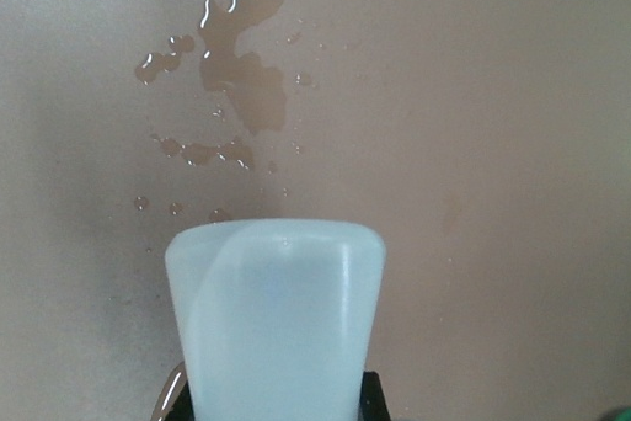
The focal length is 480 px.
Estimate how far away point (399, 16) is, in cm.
33.7
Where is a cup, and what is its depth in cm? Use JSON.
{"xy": [276, 297], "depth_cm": 12.7}
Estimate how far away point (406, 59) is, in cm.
35.0
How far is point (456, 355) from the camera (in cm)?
48.0
